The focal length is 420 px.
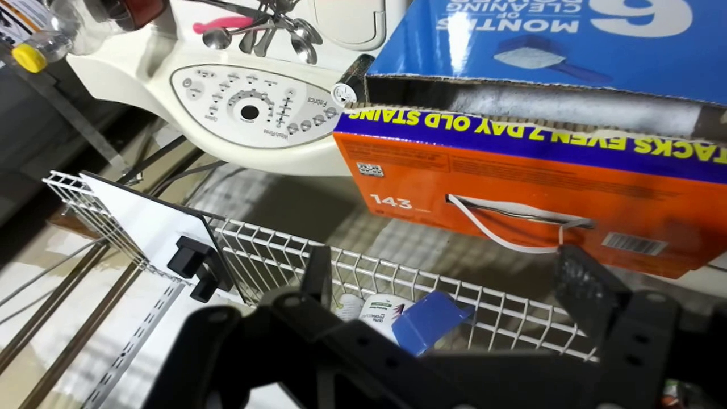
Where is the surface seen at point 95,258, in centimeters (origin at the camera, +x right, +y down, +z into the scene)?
(-63.8, 12.1, 98.4)

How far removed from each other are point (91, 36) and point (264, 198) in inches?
19.85

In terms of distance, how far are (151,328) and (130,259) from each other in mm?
197

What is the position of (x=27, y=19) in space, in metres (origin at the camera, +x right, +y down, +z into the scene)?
(-0.697, -0.387, 0.859)

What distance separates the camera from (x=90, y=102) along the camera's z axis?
1.06 metres

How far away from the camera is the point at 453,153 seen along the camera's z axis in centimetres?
29.5

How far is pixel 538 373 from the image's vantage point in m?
0.09

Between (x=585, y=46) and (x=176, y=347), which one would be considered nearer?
(x=176, y=347)

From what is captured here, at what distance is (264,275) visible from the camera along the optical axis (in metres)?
0.69

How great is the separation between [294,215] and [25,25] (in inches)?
26.73

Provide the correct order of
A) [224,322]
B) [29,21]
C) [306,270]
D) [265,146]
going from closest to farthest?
1. [224,322]
2. [306,270]
3. [265,146]
4. [29,21]

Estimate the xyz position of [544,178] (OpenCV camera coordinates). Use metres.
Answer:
(0.123, -0.020, 0.287)

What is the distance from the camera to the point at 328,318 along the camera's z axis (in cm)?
10.6

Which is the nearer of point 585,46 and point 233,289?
point 585,46

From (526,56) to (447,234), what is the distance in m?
0.62

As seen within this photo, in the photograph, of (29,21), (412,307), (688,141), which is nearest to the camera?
(688,141)

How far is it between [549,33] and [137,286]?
0.93 metres

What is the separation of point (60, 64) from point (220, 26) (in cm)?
45.5

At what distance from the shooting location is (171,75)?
77.4 centimetres

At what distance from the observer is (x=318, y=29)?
0.65m

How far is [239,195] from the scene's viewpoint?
1.06 metres

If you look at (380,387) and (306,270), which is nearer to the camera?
(380,387)

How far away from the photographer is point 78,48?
2.048 ft
